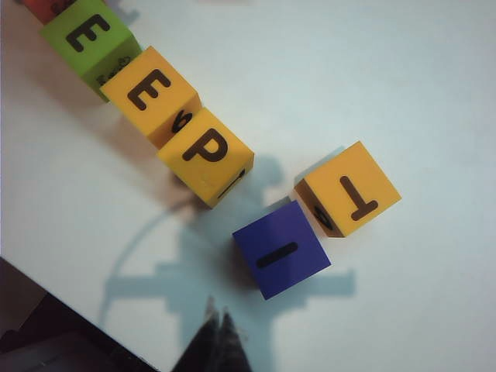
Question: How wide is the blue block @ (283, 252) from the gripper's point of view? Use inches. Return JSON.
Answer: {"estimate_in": 1.9}

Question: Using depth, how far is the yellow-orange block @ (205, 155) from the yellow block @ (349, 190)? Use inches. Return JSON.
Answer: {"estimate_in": 4.1}

